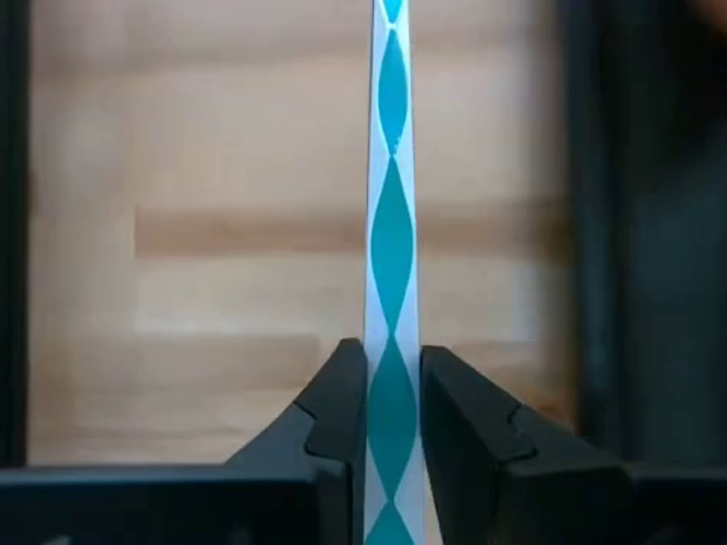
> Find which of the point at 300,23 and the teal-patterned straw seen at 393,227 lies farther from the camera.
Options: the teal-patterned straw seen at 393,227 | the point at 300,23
the point at 300,23
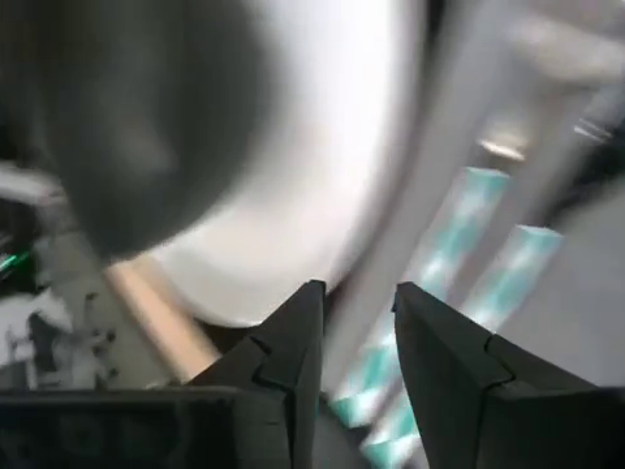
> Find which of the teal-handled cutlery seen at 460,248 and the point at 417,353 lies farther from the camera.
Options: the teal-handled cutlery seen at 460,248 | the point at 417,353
the teal-handled cutlery seen at 460,248
